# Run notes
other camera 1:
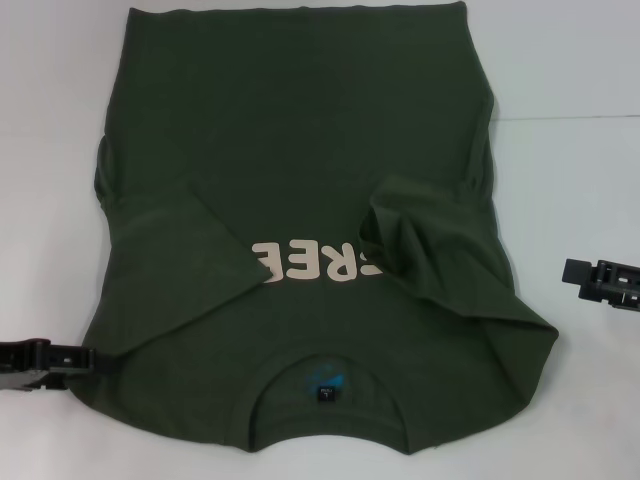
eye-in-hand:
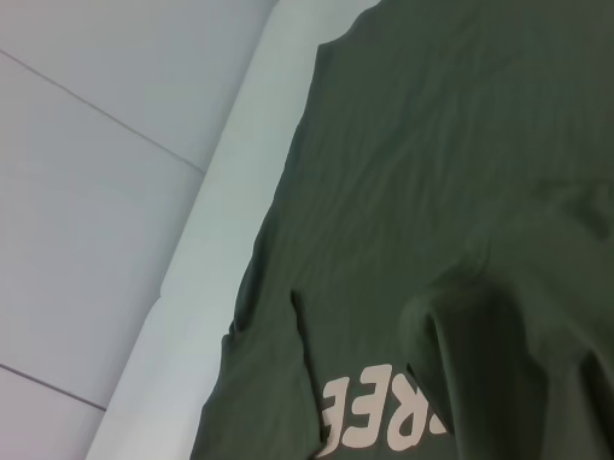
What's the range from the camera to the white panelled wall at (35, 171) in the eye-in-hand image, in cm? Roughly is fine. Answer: The camera is separated from the white panelled wall at (35, 171) in the eye-in-hand image by 100 centimeters.
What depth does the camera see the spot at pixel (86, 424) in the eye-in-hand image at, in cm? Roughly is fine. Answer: The photo places the spot at pixel (86, 424) in the eye-in-hand image at a depth of 95 centimeters.
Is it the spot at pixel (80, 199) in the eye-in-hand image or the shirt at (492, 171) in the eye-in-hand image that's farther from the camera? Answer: Of the spot at pixel (80, 199) in the eye-in-hand image and the shirt at (492, 171) in the eye-in-hand image, the one with the larger depth is the spot at pixel (80, 199) in the eye-in-hand image.
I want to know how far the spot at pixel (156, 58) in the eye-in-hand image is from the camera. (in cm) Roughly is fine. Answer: The spot at pixel (156, 58) in the eye-in-hand image sits 115 centimeters from the camera.
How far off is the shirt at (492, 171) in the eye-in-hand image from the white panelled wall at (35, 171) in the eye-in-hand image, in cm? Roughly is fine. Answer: Measured in 3D, the distance from the white panelled wall at (35, 171) in the eye-in-hand image to the shirt at (492, 171) in the eye-in-hand image is 73 centimeters.
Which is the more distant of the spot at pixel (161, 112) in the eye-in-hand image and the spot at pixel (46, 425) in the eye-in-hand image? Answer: Between the spot at pixel (161, 112) in the eye-in-hand image and the spot at pixel (46, 425) in the eye-in-hand image, the more distant from the lens is the spot at pixel (161, 112) in the eye-in-hand image.
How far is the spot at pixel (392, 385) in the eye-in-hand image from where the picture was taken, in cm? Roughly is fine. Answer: Looking through the camera, the spot at pixel (392, 385) in the eye-in-hand image is about 44 centimeters away.
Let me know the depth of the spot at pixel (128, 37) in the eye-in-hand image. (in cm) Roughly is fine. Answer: The camera is separated from the spot at pixel (128, 37) in the eye-in-hand image by 114 centimeters.
